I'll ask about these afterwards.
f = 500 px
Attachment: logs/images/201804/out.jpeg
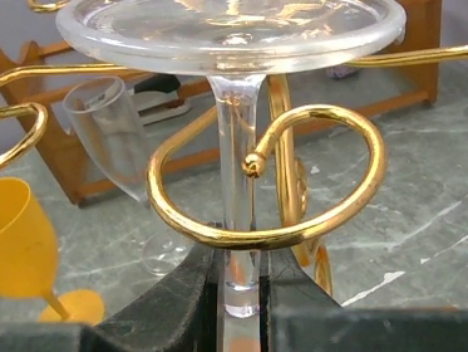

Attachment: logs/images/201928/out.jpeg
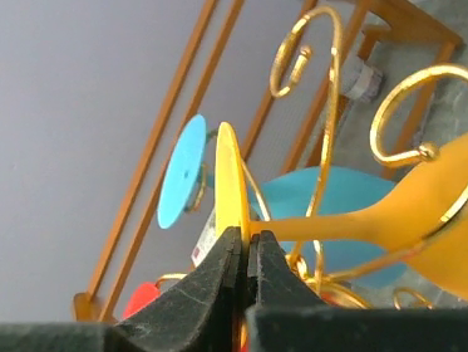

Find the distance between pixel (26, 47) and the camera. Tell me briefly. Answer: In camera coordinates, pixel (26, 47) has a depth of 28 inches.
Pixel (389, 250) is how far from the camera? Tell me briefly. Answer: The camera sees pixel (389, 250) at a depth of 7 inches.
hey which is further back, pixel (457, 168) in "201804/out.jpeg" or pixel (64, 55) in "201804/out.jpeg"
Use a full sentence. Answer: Of pixel (457, 168) in "201804/out.jpeg" and pixel (64, 55) in "201804/out.jpeg", the one farther from the camera is pixel (64, 55) in "201804/out.jpeg".
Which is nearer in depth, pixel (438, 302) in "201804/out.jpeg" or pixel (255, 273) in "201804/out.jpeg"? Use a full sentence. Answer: Comparing how far pixel (438, 302) in "201804/out.jpeg" and pixel (255, 273) in "201804/out.jpeg" are from the camera, the nearer is pixel (255, 273) in "201804/out.jpeg".
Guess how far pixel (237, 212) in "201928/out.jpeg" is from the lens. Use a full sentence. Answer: Pixel (237, 212) in "201928/out.jpeg" has a depth from the camera of 6 inches.
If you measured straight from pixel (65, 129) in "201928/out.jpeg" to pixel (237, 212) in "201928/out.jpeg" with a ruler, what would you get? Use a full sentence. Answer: The straight-line distance between pixel (65, 129) in "201928/out.jpeg" and pixel (237, 212) in "201928/out.jpeg" is 25 inches.
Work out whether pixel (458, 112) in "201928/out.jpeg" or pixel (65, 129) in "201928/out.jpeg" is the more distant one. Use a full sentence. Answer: Of pixel (458, 112) in "201928/out.jpeg" and pixel (65, 129) in "201928/out.jpeg", the more remote from the camera is pixel (65, 129) in "201928/out.jpeg".
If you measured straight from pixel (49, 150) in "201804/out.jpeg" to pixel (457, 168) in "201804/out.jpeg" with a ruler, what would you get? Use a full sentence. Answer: Pixel (457, 168) in "201804/out.jpeg" lies at a distance from pixel (49, 150) in "201804/out.jpeg" of about 19 inches.
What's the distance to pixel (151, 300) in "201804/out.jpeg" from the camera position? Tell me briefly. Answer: The depth of pixel (151, 300) in "201804/out.jpeg" is 4 inches.
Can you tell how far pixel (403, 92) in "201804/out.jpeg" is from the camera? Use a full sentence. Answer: The camera sees pixel (403, 92) in "201804/out.jpeg" at a depth of 26 inches.
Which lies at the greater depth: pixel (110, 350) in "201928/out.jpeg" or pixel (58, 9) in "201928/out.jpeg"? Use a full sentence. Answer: When pixel (110, 350) in "201928/out.jpeg" and pixel (58, 9) in "201928/out.jpeg" are compared by camera distance, the farther is pixel (58, 9) in "201928/out.jpeg".
